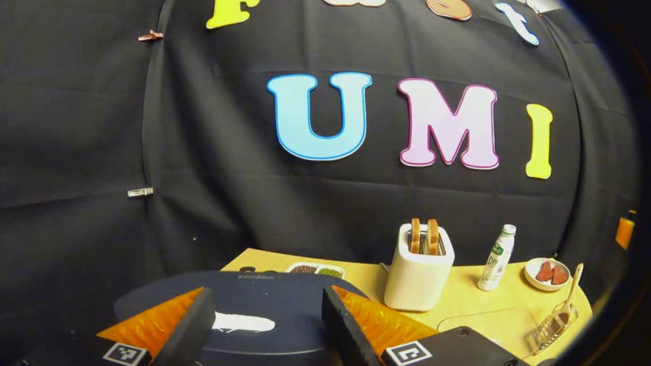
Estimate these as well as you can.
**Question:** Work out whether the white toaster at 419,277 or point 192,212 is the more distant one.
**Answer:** Farther: point 192,212

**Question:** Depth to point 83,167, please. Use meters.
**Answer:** Its depth is about 0.487 meters.

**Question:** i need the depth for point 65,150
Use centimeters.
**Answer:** Depth: 41.6 centimeters.

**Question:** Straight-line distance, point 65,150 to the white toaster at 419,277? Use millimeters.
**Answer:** I get 1017 millimeters.

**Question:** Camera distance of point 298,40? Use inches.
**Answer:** I'd say 27.5 inches.

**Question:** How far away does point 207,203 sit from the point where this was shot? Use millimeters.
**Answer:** 821 millimeters.

